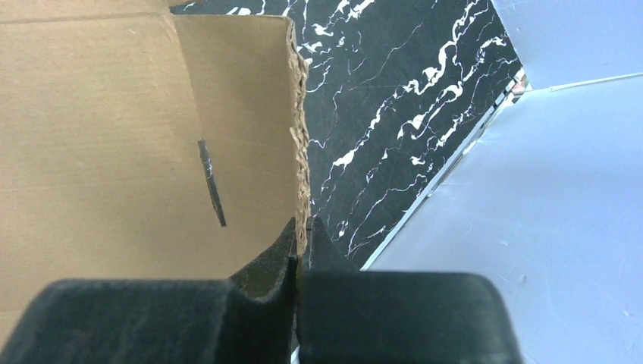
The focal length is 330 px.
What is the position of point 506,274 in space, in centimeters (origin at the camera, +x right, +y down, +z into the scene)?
(17.7, 8.5, 31.2)

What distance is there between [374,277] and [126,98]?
18.9cm

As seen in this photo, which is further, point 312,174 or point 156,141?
point 312,174

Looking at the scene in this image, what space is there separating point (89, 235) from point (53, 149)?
0.057 meters

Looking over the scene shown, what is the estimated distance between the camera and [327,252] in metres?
0.099

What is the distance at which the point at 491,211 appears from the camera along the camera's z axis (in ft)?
1.245

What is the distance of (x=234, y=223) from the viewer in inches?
7.86

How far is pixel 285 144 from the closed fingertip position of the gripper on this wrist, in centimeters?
4.0

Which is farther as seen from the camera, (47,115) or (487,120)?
(487,120)

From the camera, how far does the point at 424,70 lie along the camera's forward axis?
0.400 meters

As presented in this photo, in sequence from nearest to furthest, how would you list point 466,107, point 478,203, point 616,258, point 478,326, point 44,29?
point 478,326 → point 44,29 → point 616,258 → point 478,203 → point 466,107

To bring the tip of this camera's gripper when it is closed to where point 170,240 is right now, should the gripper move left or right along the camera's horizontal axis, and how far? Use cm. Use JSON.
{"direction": "left", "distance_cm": 9.0}

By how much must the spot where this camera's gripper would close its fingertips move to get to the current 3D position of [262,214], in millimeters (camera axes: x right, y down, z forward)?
(-26, -1, 38)

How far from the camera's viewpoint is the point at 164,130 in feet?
0.602

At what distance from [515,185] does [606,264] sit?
0.444 feet

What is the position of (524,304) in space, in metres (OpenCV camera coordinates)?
(0.176, 0.104, 0.284)

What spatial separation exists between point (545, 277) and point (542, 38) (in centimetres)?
32.0

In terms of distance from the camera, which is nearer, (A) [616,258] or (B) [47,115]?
(B) [47,115]

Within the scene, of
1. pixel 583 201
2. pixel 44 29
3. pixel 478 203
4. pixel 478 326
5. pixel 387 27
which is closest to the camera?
pixel 478 326

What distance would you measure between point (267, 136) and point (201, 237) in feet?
0.296

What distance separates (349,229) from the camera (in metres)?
0.383

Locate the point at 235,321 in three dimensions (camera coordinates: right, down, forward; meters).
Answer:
(-0.010, 0.015, 0.037)

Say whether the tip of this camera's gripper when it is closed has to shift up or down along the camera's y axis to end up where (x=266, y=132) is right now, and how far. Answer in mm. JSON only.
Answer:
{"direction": "up", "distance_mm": 44}

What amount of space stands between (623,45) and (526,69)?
0.113 meters

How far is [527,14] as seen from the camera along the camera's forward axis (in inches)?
16.51

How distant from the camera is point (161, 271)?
222 mm

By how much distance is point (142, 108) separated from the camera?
0.585ft
